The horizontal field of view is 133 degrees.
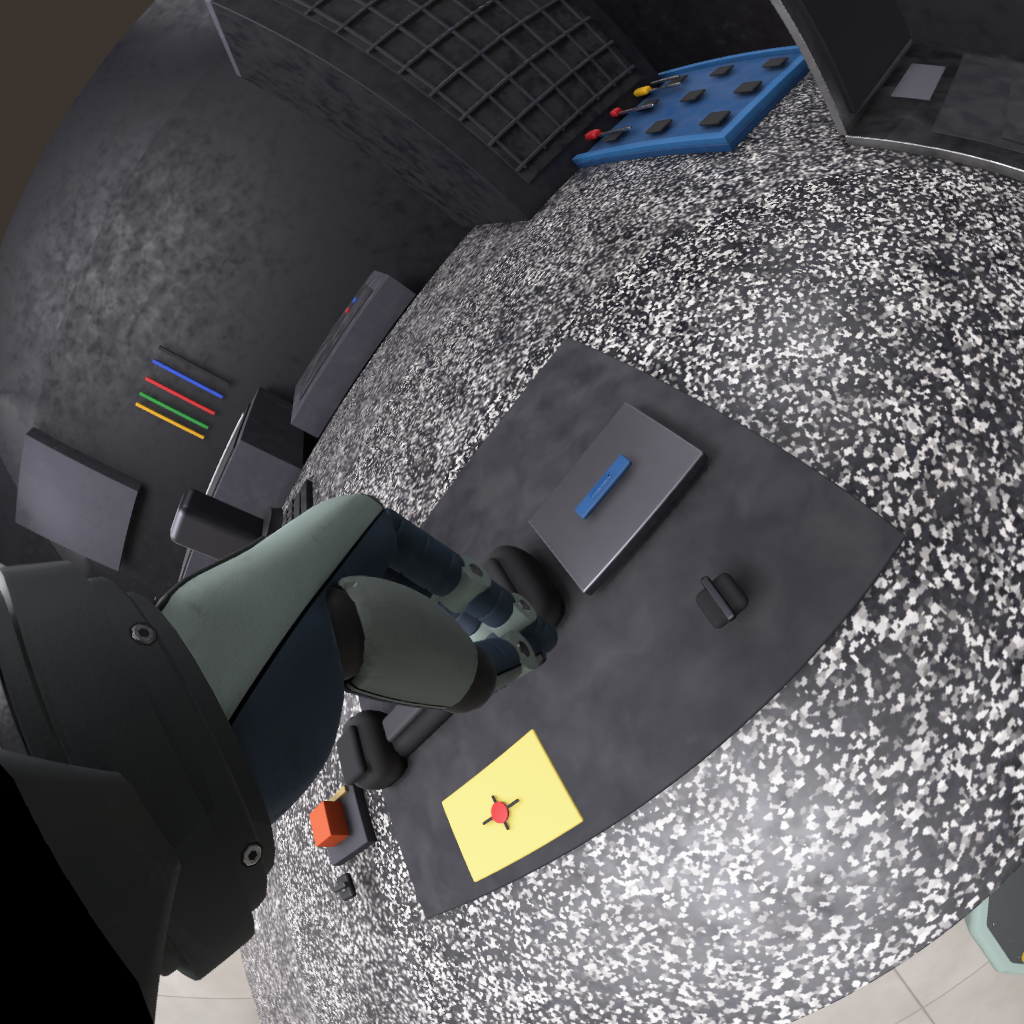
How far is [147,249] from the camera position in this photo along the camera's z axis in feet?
3.353

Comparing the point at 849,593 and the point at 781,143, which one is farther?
the point at 781,143

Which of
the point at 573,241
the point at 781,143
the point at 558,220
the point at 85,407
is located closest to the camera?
the point at 781,143

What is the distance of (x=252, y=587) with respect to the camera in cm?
6.2

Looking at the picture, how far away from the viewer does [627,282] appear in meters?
0.477

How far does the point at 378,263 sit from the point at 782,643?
1.764 meters

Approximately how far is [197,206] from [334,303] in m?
0.709

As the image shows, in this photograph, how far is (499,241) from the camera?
33.49 inches

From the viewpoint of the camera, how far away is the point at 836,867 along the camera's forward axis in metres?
0.142

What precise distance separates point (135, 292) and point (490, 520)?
68.89 inches

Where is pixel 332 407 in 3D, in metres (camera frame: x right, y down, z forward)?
(-0.534, -0.311, 1.210)

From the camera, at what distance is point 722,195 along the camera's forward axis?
41.1cm

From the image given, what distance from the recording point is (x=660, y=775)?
244mm

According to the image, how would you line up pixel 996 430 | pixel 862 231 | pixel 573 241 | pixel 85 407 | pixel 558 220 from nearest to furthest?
pixel 996 430
pixel 862 231
pixel 573 241
pixel 558 220
pixel 85 407

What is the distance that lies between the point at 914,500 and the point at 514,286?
67.3 cm

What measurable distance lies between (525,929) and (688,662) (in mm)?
268

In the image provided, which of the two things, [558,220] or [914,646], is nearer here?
[914,646]

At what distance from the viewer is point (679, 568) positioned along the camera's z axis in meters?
0.300

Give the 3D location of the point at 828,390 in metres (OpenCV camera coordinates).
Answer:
(0.237, -0.091, 0.261)

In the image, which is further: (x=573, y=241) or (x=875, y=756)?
(x=573, y=241)

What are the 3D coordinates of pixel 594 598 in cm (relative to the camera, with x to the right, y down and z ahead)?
(6.6, 6.9, 34.2)

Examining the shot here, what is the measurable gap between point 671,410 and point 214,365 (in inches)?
68.90

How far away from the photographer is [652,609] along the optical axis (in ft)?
0.992
